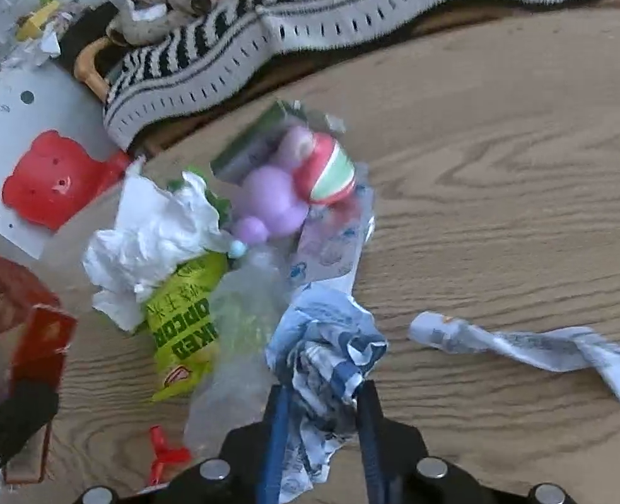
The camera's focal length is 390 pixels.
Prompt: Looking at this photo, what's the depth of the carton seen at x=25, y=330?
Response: Depth: 10.9 centimeters.

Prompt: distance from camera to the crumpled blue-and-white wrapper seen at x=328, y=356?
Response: It's about 11.6 centimeters away.

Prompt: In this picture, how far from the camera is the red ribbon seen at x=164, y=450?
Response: 21.0 centimeters, roughly.

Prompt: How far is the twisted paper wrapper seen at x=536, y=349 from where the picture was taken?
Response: Around 13.6 centimeters.

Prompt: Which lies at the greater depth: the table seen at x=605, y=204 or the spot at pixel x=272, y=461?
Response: Probably the table seen at x=605, y=204.

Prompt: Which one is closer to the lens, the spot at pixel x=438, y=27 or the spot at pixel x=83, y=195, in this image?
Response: The spot at pixel x=438, y=27 is closest.

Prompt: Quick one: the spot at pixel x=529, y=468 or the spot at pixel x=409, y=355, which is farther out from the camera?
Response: The spot at pixel x=409, y=355, it's more distant.

